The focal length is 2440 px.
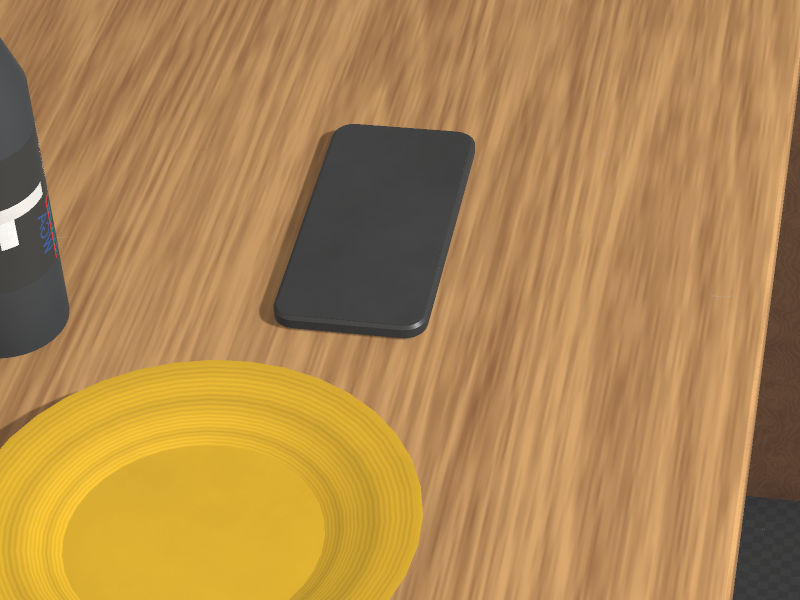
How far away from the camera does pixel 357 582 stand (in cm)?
103.4

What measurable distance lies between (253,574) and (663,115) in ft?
1.25

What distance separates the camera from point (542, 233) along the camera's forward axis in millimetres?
1223

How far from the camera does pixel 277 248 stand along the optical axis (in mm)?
1225

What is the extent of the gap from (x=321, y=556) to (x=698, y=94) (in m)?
0.38

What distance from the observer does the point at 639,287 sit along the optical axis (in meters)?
1.19

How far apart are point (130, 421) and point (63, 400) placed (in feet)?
0.11

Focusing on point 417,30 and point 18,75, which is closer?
point 18,75

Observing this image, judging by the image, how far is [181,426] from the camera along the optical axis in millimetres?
1119

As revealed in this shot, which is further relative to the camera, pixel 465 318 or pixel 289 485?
pixel 465 318

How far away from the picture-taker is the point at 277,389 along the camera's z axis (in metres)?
1.12

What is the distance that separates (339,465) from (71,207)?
25.1 centimetres

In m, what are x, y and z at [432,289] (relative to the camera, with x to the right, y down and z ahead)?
(0.016, -0.005, 1.183)

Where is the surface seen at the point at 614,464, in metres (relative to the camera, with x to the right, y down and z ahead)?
(0.097, 0.074, 1.097)

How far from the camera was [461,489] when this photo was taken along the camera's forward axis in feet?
3.58

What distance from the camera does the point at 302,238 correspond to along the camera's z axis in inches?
47.89
